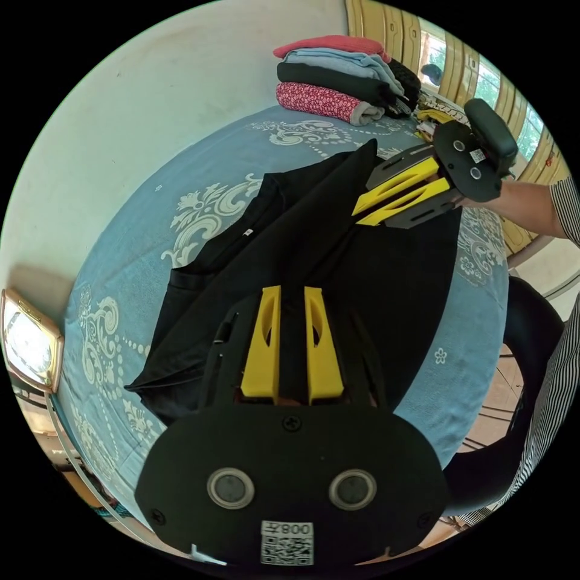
**Question:** quick check: point [400, 287] or point [150, 222] closer to cam?
**Answer:** point [400, 287]

**Question:** quick check: point [249, 234] or point [277, 443] closer to cam?
**Answer:** point [277, 443]

**Question:** quick check: point [147, 314] or point [223, 153] closer to cam?
**Answer:** point [147, 314]

**Question:** Let me know the depth of point [306, 265].
**Answer:** 21.6 cm

**Question:** What's the as-the-crow-flies distance from point [249, 234] to point [223, 153]?
**Answer:** 32.8 cm

